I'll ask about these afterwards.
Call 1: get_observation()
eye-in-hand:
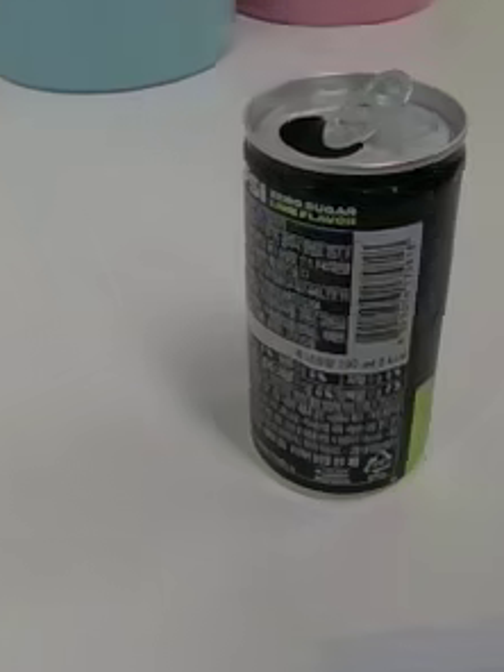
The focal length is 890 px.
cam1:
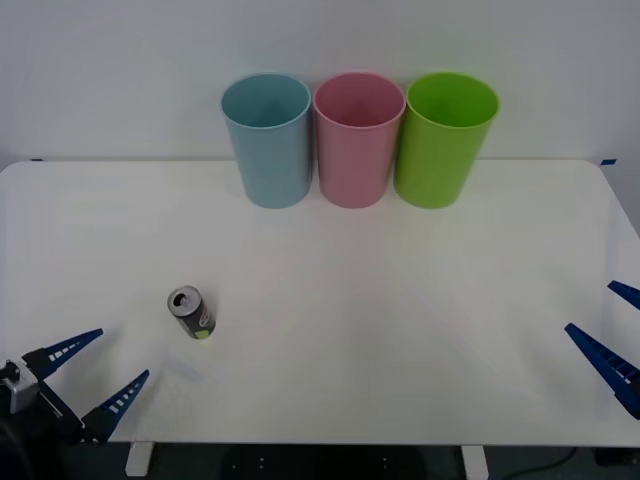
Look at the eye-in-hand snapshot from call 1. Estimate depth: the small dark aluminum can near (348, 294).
roughly 20.7 cm
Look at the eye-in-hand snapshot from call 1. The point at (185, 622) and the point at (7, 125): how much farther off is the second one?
roughly 24.0 cm
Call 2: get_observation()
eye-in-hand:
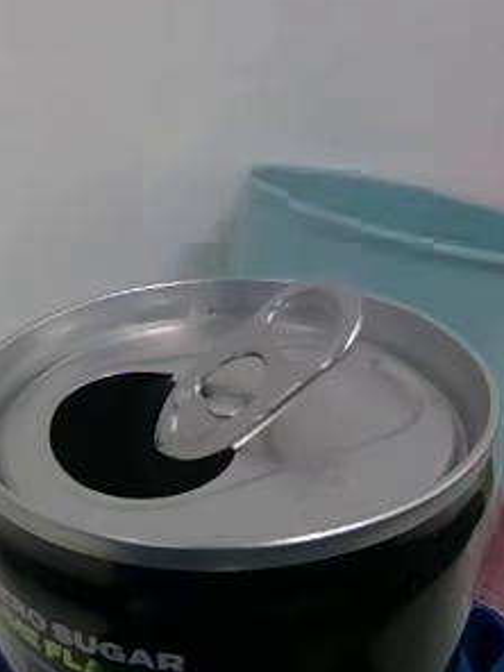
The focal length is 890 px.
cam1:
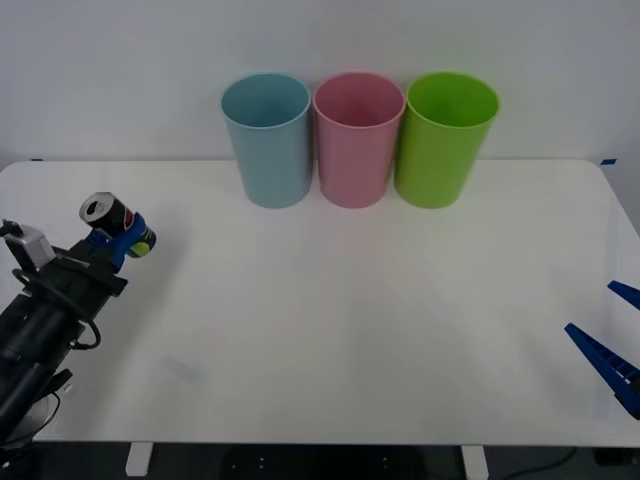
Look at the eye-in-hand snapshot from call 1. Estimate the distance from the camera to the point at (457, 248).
roughly 35.5 cm
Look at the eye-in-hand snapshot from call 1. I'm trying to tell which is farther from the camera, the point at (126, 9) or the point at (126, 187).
the point at (126, 9)
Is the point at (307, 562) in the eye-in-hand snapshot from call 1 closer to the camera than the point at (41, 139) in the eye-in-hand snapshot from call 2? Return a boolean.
true
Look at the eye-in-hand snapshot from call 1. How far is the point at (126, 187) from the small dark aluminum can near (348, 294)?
roughly 22.0 cm
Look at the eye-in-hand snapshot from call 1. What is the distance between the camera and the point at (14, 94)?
roughly 49.4 cm
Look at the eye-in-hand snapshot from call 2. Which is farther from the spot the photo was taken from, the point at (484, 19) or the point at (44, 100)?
the point at (484, 19)
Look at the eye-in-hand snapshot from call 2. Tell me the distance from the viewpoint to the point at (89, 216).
roughly 44.5 cm
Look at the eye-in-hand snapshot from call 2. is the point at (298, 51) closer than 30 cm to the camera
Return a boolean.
false
